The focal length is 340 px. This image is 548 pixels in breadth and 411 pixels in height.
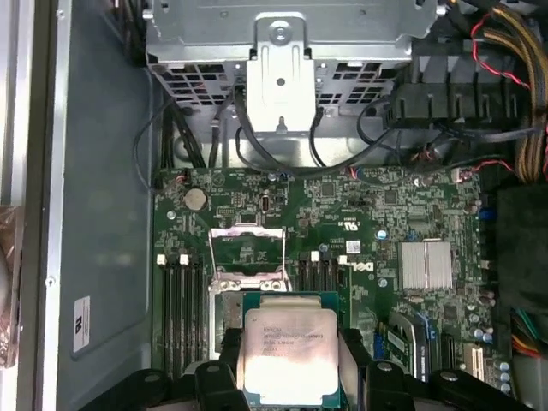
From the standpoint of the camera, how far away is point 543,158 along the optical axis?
249mm

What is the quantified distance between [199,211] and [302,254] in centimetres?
10.3

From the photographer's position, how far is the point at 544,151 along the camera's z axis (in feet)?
0.808

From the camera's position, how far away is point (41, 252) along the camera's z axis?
0.546 ft

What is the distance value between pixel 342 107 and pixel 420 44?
0.339ft

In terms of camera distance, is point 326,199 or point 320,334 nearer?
point 320,334

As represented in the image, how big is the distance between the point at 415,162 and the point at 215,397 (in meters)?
0.281

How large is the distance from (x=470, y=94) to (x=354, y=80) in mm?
86

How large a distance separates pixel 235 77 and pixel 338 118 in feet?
0.381

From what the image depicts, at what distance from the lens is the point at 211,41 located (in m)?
0.244

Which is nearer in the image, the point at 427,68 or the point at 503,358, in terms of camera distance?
the point at 427,68

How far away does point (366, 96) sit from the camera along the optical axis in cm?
31.1

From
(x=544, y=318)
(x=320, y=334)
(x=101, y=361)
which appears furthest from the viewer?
(x=544, y=318)

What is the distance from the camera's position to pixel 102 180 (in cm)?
22.5

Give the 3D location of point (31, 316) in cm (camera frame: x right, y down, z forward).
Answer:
(-11.7, 5.2, 16.4)

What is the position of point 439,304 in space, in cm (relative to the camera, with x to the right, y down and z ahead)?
(15.3, 8.7, 30.7)

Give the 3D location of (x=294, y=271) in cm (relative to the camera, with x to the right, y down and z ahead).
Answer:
(2.0, 5.7, 31.1)

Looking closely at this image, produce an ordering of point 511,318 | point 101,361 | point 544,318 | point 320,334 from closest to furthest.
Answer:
point 320,334
point 101,361
point 544,318
point 511,318

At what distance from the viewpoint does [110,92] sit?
0.237 m

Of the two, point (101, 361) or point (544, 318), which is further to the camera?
point (544, 318)

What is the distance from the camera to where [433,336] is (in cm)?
29.6

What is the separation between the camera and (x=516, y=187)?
0.874 ft

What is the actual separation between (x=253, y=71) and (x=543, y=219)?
0.760 ft
